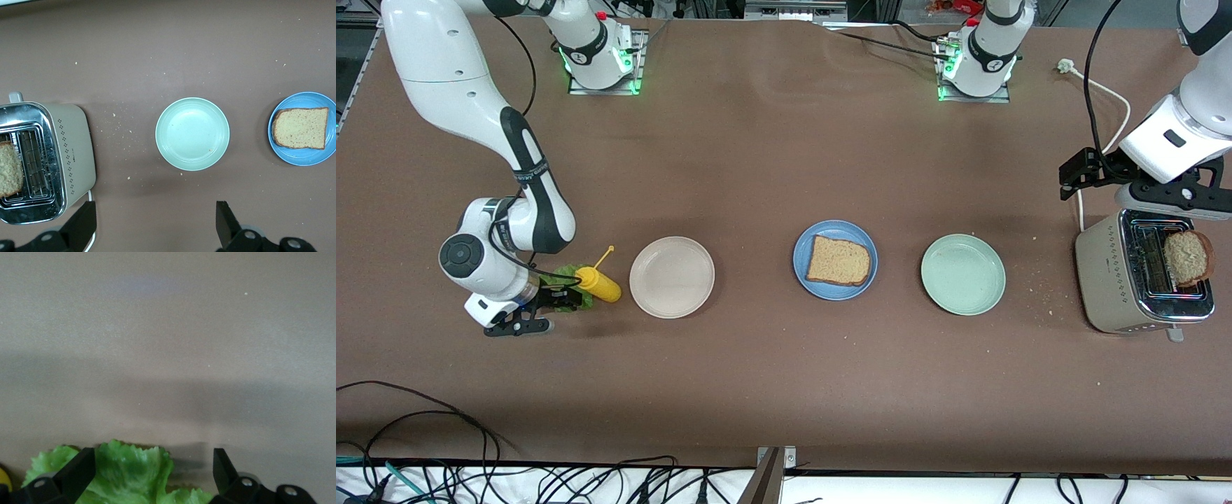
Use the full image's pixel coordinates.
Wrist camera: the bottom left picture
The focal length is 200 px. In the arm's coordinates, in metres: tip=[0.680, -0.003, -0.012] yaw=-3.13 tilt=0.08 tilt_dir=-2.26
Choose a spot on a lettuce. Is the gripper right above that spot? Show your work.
Lettuce: pixel (126, 472)
Where the gripper would land: (155, 452)
Offset right in the image ~ -0.020 m
Offset up in the image ~ -0.003 m
Image right, in the arm's axes = (cos(yaw), sin(yaw)) = (cos(-3.13), sin(-3.13)) = (-1.000, -0.012)
Image up, in the arm's axes = (-sin(yaw), cos(yaw)) = (0.012, -1.000)
Move = offset right * image right + offset up * image up = -0.020 * (-1.000, -0.012) + (-0.003) * (0.012, -1.000) = (0.020, 0.003) m
New position = tip + move = (0.680, -0.003) + (0.020, 0.003) = (0.700, 0.000) m
Distance to move = sqrt(0.020**2 + 0.003**2) = 0.02022 m
Lined up (within 0.02 m)? 0.02022 >= 0.02, so no
